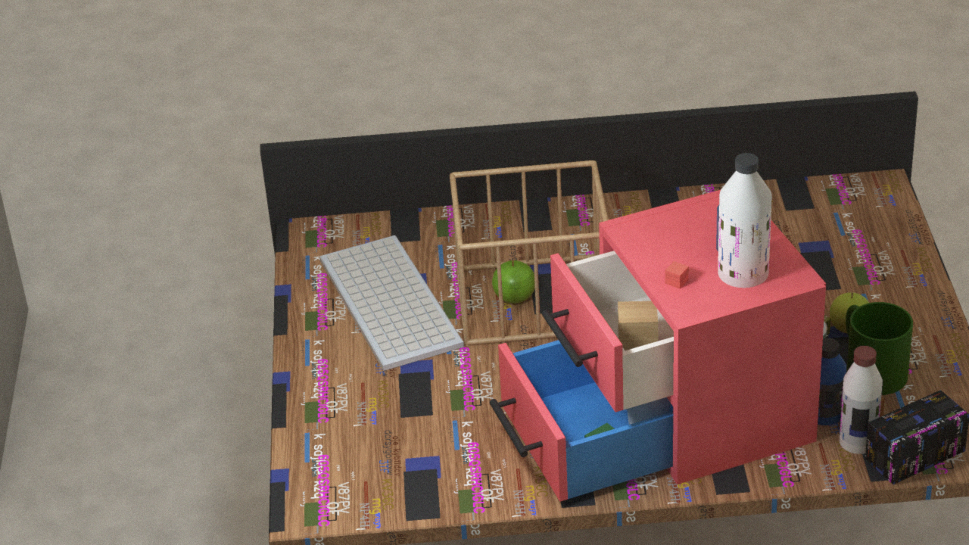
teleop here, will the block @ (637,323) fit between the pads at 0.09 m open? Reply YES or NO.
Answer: YES
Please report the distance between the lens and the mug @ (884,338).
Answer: Around 3.1 m.
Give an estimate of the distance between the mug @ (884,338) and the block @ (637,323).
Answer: Roughly 0.4 m in a straight line.
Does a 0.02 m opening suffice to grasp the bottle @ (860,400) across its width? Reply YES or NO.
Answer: NO
